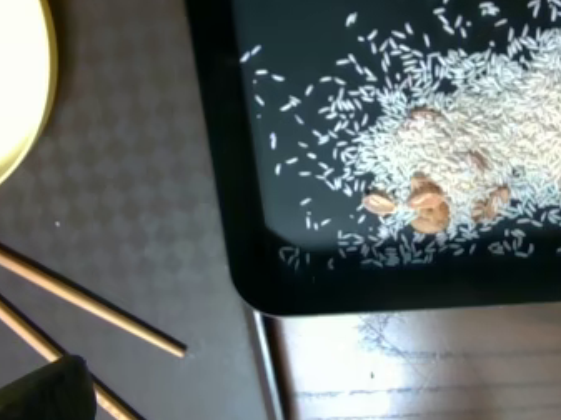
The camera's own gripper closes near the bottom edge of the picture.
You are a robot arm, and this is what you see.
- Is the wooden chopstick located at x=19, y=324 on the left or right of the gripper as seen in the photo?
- Left
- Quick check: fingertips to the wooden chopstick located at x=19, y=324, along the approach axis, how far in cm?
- Roughly 20.6 centimeters
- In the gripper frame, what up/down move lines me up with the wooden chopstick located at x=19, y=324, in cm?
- Down: 13.8 centimeters
